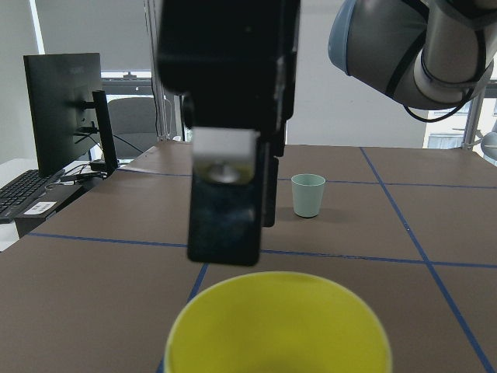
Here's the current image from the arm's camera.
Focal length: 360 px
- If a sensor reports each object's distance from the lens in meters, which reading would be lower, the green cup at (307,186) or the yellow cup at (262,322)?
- The yellow cup
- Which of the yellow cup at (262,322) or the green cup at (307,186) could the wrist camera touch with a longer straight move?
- The green cup
